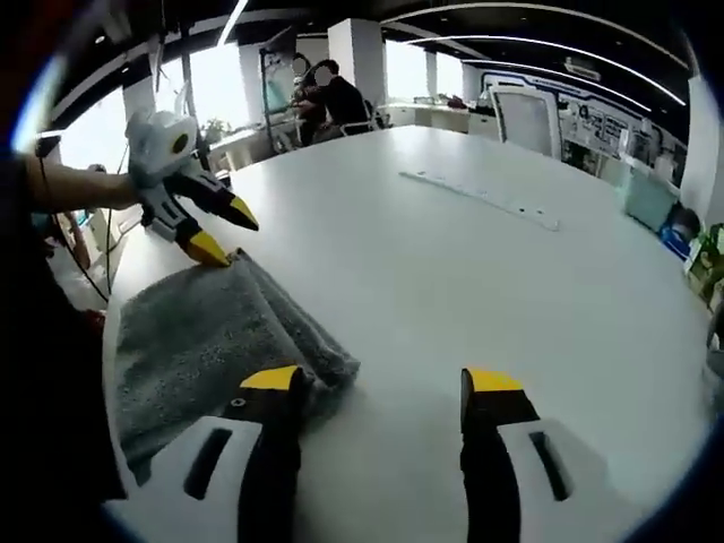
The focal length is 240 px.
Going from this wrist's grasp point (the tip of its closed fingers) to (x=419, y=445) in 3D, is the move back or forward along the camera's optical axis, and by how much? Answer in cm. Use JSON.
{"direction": "back", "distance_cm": 2.4}

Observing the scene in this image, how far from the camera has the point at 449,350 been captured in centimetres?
15.2

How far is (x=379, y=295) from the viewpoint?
0.641 ft

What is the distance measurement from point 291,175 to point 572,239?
525 millimetres

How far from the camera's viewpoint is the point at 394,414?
0.394ft

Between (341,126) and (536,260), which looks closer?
(536,260)

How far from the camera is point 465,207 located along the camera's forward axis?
311 mm

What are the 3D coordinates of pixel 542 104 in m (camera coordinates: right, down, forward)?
(0.644, -0.615, 0.599)

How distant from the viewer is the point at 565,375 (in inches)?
4.69

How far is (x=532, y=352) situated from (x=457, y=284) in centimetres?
8.8

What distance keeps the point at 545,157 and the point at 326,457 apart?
92.9cm

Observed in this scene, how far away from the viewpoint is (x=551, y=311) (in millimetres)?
165

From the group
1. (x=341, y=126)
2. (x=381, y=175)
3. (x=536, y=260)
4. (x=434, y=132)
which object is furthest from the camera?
(x=341, y=126)

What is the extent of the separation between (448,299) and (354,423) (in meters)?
0.119

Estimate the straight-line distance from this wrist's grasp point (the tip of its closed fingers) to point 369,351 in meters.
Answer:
0.032

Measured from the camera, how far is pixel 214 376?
11.5 cm

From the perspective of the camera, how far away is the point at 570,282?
0.187 m

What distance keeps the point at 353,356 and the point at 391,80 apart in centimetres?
538.8

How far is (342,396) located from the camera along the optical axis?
5.08 inches

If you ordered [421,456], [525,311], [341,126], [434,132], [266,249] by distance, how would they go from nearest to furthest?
[421,456], [525,311], [266,249], [434,132], [341,126]

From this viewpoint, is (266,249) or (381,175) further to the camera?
(381,175)

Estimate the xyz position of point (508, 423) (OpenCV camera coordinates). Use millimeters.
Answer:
(44, 53, 57)

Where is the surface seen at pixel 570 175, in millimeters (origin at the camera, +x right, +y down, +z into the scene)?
(551, -249, 475)

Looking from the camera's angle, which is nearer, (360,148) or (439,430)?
(439,430)

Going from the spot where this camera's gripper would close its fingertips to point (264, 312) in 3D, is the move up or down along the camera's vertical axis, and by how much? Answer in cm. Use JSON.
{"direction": "up", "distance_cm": 2.0}

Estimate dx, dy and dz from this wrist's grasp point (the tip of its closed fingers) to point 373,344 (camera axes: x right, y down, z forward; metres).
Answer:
(-0.013, 0.001, 0.032)

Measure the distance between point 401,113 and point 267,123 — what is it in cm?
197.4
